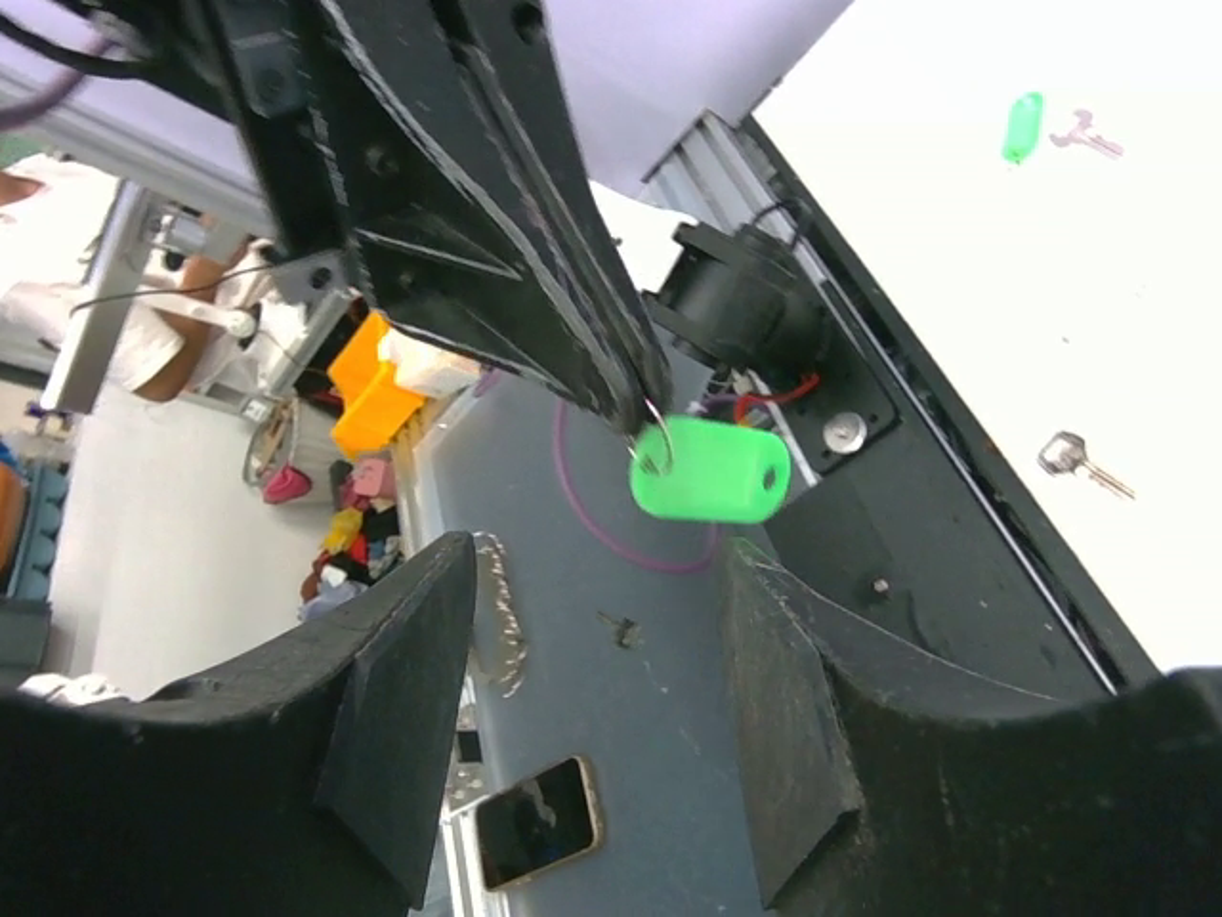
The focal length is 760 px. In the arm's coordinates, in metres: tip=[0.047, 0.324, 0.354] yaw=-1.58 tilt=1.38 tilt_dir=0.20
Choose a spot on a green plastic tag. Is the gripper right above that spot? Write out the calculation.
Green plastic tag: at (711, 472)
Where the gripper would land: (1116, 693)
Gap right in the image ≈ 0.017 m (measured parallel to the ground, though from here the point appears left of the landing spot)
Gap up in the image ≈ 0.017 m
Image right, in the arm's axes = (cos(yaw), sin(yaw)) = (cos(-1.58), sin(-1.58)) = (-0.009, -1.000)
Image up, in the arm's axes = (-sin(yaw), cos(yaw)) = (1.000, -0.009)
Move = gap right × image right + gap up × image up = 0.017 × (-0.009, -1.000) + 0.017 × (1.000, -0.009) = (0.017, -0.017) m
New position = tip + move = (0.047, 0.324) + (0.017, -0.017) = (0.064, 0.307) m
Distance to move = √(0.017² + (-0.017)²) = 0.024 m
Lined up (within 0.02 m)? 0.024 ≥ 0.02, so no
